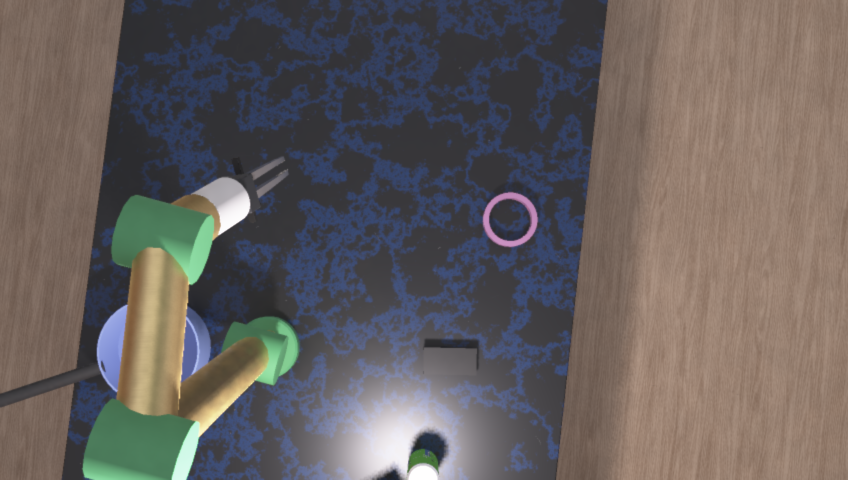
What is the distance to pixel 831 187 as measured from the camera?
228.3 cm

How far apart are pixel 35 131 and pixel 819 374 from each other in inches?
79.18

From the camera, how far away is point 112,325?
5.154 ft

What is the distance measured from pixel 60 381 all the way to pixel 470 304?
700mm

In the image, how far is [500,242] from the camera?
1620 millimetres

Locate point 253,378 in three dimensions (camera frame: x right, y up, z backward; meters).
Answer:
(-0.246, -0.200, -1.336)

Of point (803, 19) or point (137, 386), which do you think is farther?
point (803, 19)

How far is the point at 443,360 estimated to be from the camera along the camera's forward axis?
1607 mm

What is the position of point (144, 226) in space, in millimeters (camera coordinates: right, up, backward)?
(-305, 15, -1013)

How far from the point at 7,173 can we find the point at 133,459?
1.611m

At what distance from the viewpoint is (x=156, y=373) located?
94.7 centimetres

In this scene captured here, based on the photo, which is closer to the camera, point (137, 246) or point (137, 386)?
point (137, 386)

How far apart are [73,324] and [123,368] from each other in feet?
4.649

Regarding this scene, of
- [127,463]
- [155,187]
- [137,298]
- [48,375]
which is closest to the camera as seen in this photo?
[127,463]

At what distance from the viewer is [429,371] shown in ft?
5.269

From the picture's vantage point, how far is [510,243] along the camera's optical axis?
5.315 feet

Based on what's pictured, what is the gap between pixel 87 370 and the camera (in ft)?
5.032
